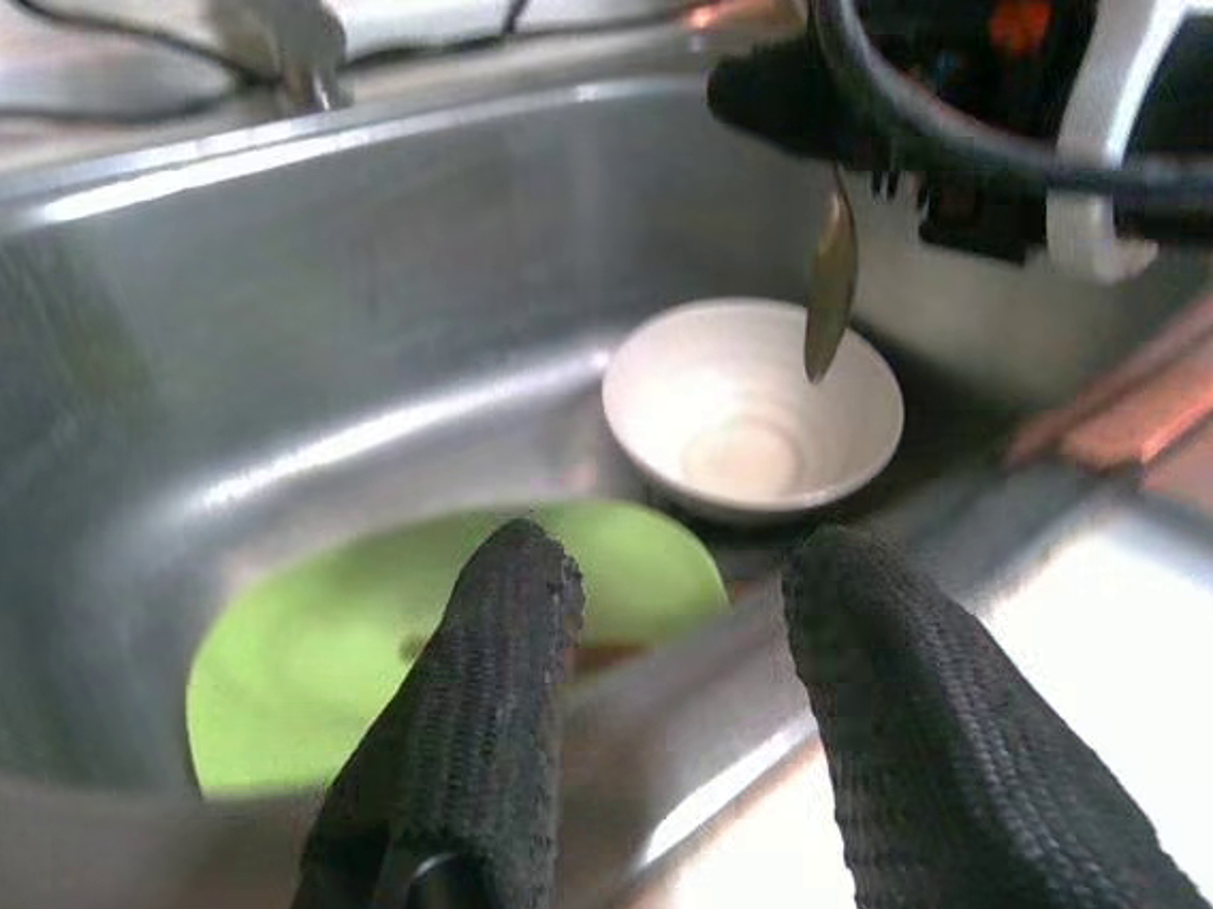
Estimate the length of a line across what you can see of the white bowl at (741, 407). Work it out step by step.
Actual size: about 15.7 cm
Edges: (603, 407), (904, 407)
Size in the image = 904 - 603 = 301 px
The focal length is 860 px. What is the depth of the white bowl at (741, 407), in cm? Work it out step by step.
Distance from the camera = focal length * actual size / size in the image = 860 * 15.7 / 301 = 44.9 cm
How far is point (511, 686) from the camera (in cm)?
7.2
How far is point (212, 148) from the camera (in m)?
0.393
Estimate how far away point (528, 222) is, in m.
0.496
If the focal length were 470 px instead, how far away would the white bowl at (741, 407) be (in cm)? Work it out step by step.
Distance from the camera = focal length * actual size / size in the image = 470 * 15.7 / 301 = 24.5 cm
